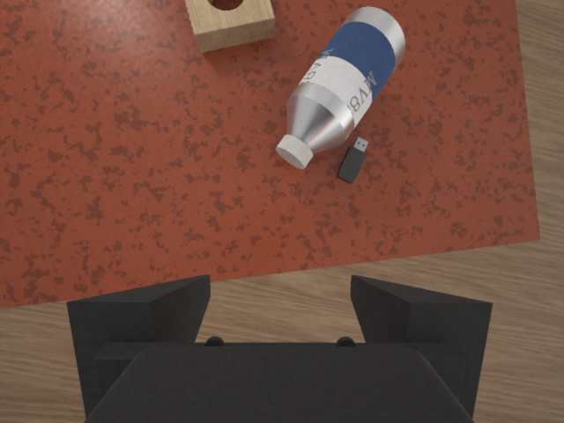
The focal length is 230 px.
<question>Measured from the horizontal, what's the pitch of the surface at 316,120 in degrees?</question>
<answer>35°.</answer>
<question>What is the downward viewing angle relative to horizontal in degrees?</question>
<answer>86°.</answer>
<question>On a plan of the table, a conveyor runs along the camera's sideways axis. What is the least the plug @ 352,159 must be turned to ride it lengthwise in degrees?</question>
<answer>65°.</answer>
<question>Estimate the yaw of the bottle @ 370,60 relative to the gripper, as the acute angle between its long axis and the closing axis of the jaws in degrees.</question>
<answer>55°.</answer>
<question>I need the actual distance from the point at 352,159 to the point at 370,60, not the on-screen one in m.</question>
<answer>0.082 m.</answer>
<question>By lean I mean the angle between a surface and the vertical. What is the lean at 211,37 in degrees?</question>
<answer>0°.</answer>
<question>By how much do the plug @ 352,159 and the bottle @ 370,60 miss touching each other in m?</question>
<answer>0.016 m.</answer>
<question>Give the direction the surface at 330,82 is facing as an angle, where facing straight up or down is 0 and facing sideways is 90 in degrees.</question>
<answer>14°.</answer>
